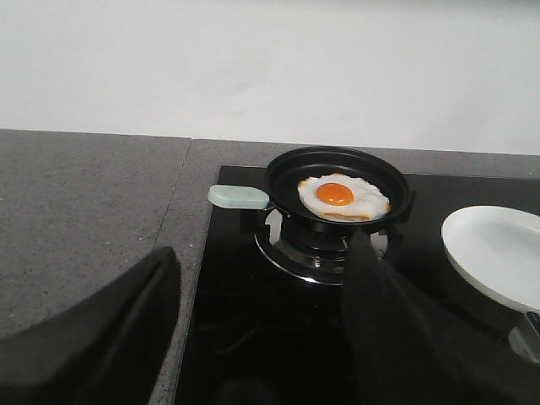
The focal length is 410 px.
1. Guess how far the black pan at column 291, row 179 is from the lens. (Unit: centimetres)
50.2
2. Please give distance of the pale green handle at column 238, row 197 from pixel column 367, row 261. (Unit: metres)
0.290
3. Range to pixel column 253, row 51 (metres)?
0.666
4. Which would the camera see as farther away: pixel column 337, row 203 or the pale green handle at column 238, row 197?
pixel column 337, row 203
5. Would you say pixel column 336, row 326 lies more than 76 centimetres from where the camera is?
no
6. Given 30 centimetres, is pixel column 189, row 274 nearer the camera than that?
no
